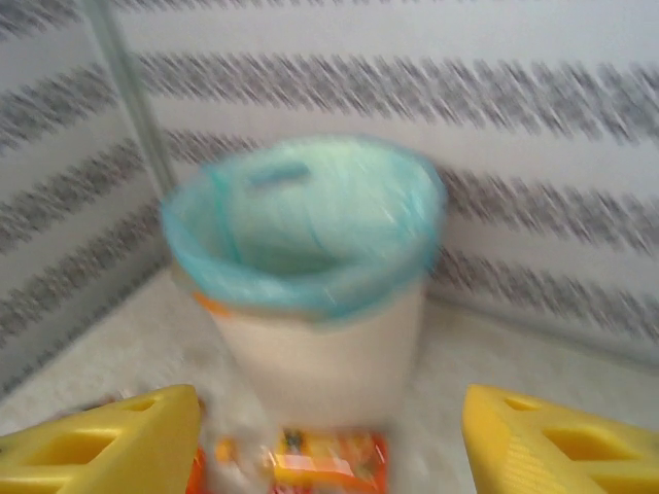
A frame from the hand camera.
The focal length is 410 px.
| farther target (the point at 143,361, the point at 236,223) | the point at 143,361 |
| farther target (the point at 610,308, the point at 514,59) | the point at 610,308 |
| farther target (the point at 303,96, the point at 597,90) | the point at 303,96 |
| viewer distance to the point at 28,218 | 646 millimeters |
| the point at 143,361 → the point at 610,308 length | 688 millimeters |
